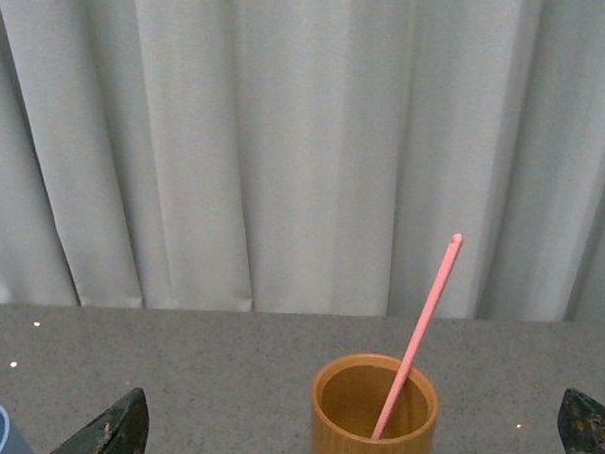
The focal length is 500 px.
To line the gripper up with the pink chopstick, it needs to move 0.089m right.
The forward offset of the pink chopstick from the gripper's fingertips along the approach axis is 0.215m.
